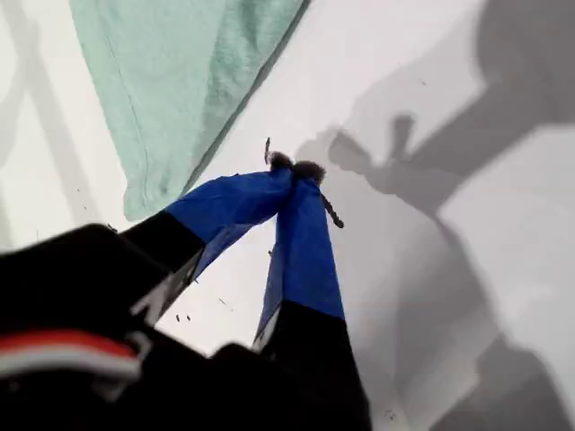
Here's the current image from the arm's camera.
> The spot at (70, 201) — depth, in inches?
12.1 in.
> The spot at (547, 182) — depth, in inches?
5.6 in.
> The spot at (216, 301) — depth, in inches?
9.5 in.
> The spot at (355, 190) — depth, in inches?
7.2 in.
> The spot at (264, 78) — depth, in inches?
7.9 in.
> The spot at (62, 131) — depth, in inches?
11.8 in.
